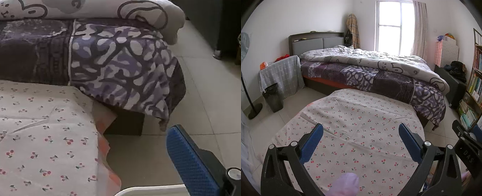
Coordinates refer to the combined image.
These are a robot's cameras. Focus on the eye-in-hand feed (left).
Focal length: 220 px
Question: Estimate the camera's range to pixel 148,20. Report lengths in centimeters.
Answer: around 60.1cm

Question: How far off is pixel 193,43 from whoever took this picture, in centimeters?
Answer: around 138.1cm

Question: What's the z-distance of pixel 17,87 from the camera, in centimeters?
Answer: around 49.1cm

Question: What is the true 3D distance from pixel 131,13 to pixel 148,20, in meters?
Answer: around 0.053m

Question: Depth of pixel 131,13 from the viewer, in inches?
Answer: around 23.3in

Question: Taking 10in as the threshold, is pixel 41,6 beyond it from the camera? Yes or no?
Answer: yes

